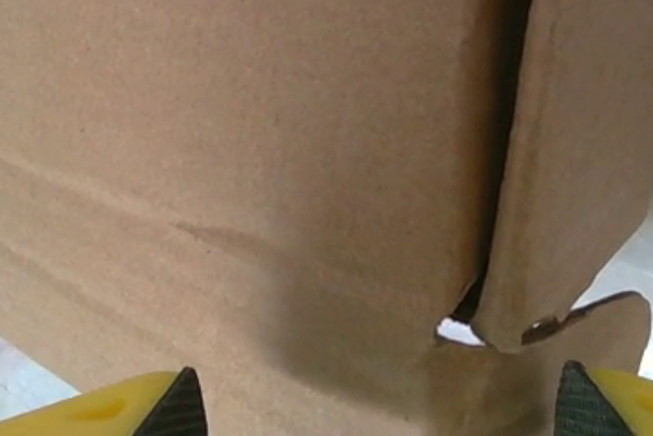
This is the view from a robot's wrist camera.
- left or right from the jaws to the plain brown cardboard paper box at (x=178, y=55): Left.
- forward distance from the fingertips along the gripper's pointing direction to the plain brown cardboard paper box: 22 mm.
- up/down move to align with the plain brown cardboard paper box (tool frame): Up by 41 mm.
